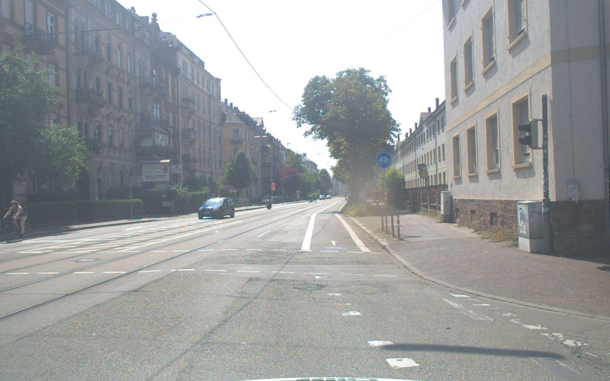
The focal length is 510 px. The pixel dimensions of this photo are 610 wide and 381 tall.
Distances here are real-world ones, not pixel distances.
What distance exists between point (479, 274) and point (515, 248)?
2.89 m

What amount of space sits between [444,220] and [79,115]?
31842 millimetres

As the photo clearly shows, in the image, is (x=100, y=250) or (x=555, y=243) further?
(x=100, y=250)

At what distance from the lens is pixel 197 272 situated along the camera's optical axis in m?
10.4

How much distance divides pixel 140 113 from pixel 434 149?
35.0 metres

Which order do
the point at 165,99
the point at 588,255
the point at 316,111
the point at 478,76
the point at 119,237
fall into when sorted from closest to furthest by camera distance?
1. the point at 588,255
2. the point at 478,76
3. the point at 119,237
4. the point at 316,111
5. the point at 165,99

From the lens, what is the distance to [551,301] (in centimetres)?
753

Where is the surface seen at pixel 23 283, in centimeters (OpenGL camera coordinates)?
(-558, -178, -1000)

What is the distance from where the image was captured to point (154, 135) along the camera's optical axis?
171ft

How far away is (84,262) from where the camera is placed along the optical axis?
13064 mm

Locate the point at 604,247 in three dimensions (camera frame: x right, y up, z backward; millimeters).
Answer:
(6008, -1176, -10473)

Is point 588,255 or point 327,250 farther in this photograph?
point 327,250

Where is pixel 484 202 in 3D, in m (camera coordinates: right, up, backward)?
(5.71, -0.45, -16.78)

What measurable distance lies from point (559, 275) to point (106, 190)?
42948 mm

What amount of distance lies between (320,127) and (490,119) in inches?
1492

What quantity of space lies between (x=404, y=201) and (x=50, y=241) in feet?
85.9

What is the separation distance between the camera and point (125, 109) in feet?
163

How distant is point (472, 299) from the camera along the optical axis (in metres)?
7.77

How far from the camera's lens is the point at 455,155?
2153cm

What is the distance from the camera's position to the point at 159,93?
2335 inches

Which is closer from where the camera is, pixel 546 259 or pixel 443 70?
pixel 546 259

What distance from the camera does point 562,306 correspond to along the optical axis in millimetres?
7300

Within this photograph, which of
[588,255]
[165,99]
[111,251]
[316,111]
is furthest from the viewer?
[165,99]
